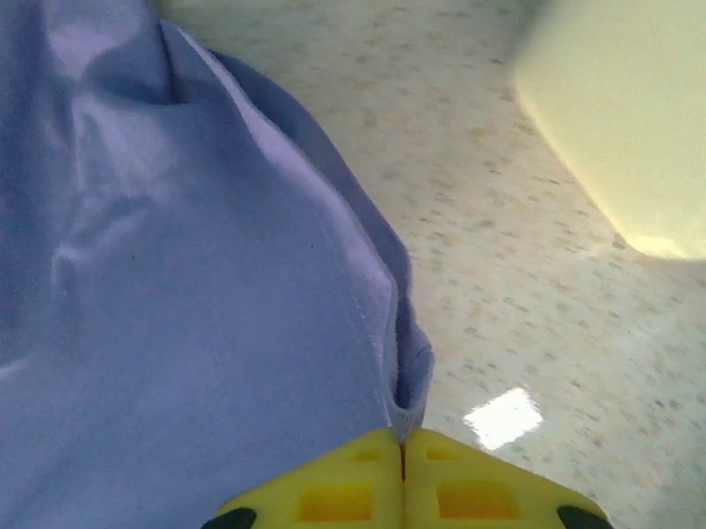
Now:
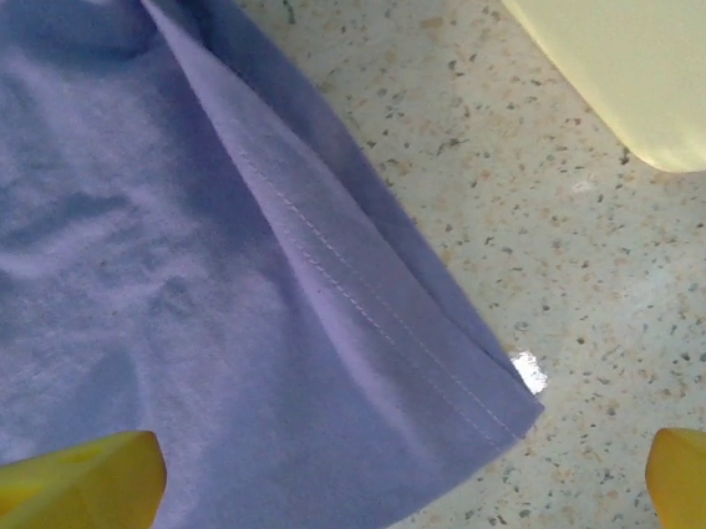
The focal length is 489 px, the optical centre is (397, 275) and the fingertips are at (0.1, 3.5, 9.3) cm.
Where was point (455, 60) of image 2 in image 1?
[490, 160]
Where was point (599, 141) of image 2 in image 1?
[598, 229]
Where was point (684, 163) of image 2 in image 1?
[663, 252]
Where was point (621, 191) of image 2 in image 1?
[613, 268]
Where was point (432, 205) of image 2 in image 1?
[467, 271]
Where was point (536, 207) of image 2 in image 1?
[547, 276]
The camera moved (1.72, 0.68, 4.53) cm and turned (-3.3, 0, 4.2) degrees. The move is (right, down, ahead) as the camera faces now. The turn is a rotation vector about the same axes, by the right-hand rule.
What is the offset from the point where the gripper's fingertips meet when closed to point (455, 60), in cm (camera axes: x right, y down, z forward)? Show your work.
Match in image 1: (490, 160)
Lens distortion: small
Without the rotation = (490, 160) rotated by (3.3, 0, -4.2) degrees = (482, 123)
Disparity in y = 123 - 60 = 63 px
Pixels from centre = 123 - 275 = -152 px
Depth = (focal length * move down - pixels from centre * move ahead) / disparity = (489 * 0.68 - (-152) * 4.53) / 63 = (332.52 - (-688.56)) / 63 = 1021.08 / 63 = 16.2 cm
Right of the camera = (x - centre x) * depth / focal length = (455 - 397) * 16.2 / 489 = 1.9 cm
Down from the camera = (y - centre y) * depth / focal length = (60 - 275) * 16.2 / 489 = -7.1 cm
From the fingertips = (right, down, depth) - fingertips = (1.9, -7.1, 16.2) - (0.1, 3.5, 9.3) = (1.8, -10.6, 6.9) cm
Would the fingertips close on that exact spot? no
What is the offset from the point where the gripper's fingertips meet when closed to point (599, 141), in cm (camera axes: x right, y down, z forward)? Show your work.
Match in image 1: (598, 229)
Lens distortion: small
Without the rotation = (598, 229) rotated by (3.3, 0, -4.2) degrees = (595, 186)
Disparity in y = 186 - 141 = 45 px
Pixels from centre = 186 - 275 = -89 px
Depth = (focal length * move down - pixels from centre * move ahead) / disparity = (489 * 0.68 - (-89) * 4.53) / 45 = (332.52 - (-403.17)) / 45 = 735.69 / 45 = 16.3 cm
Right of the camera = (x - centre x) * depth / focal length = (599 - 397) * 16.3 / 489 = 6.7 cm
Down from the camera = (y - centre y) * depth / focal length = (141 - 275) * 16.3 / 489 = -4.5 cm
From the fingertips = (right, down, depth) - fingertips = (6.7, -4.5, 16.3) - (0.1, 3.5, 9.3) = (6.6, -8.0, 7.0) cm
Would the fingertips close on that exact spot? no
